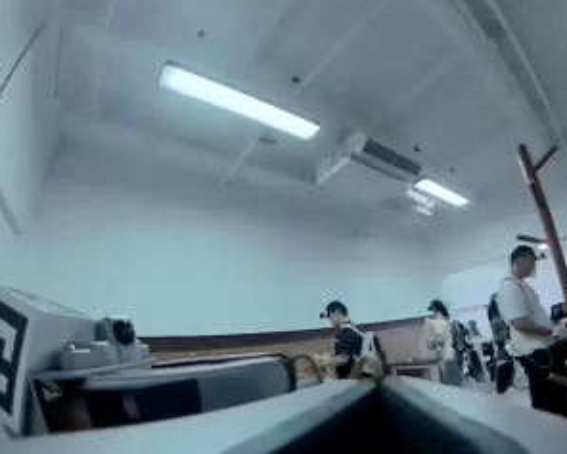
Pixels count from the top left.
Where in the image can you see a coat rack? (564, 280)
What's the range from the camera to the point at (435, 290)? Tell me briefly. I'd say 4.87 metres.
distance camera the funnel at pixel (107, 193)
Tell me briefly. I can't find the funnel in this picture.
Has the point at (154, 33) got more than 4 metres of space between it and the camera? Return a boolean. False
